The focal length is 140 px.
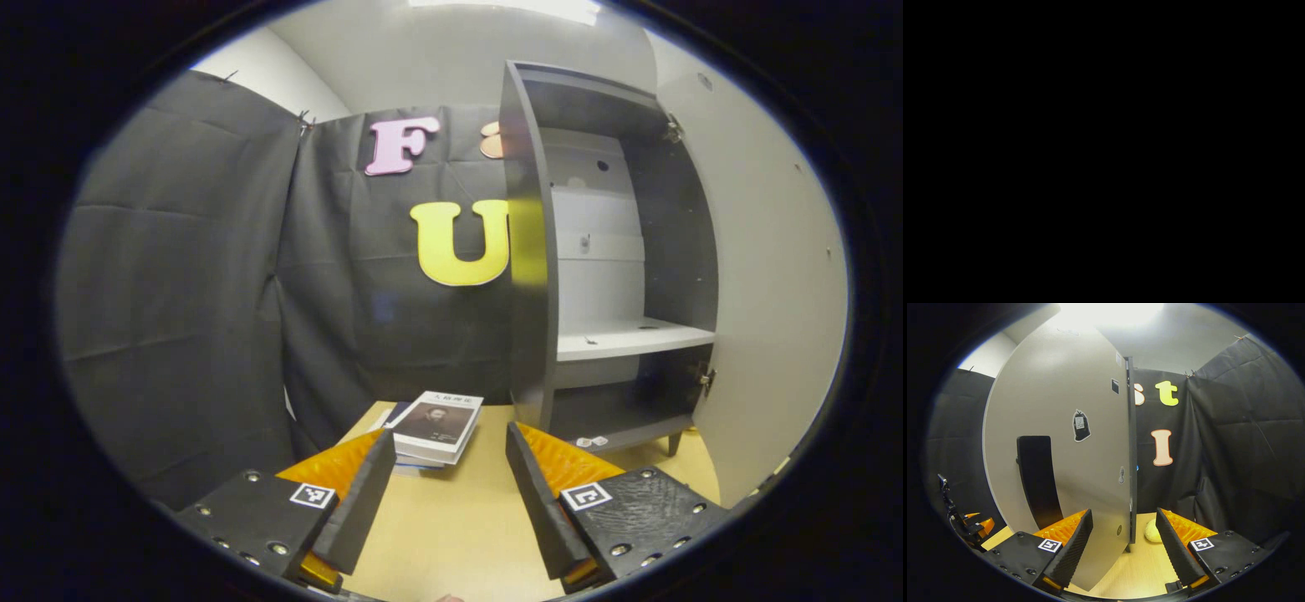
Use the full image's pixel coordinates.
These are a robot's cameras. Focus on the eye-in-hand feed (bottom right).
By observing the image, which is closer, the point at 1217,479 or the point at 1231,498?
the point at 1231,498

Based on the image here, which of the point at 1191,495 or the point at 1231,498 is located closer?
the point at 1231,498

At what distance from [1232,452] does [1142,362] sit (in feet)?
3.748

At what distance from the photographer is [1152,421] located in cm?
91.0

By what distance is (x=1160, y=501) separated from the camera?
91.6 cm

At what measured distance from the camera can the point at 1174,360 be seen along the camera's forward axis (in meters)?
0.896

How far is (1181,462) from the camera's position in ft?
2.959

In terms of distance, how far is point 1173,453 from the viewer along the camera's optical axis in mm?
909

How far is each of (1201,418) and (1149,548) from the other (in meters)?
1.045

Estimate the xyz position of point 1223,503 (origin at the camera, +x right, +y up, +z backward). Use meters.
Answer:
(0.780, -0.402, -0.569)

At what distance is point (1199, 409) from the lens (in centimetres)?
80.2

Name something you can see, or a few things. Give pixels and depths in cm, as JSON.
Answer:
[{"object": "yellow fuzzy ball", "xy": [1152, 532], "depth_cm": 51.9}]

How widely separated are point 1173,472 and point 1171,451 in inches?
7.29

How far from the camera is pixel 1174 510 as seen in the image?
0.902 meters

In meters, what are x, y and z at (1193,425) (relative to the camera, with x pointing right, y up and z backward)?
(0.690, 0.256, -0.876)

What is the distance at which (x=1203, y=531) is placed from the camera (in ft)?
0.225

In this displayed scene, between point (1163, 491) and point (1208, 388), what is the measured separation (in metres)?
0.960

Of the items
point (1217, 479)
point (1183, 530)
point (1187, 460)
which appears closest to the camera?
point (1183, 530)
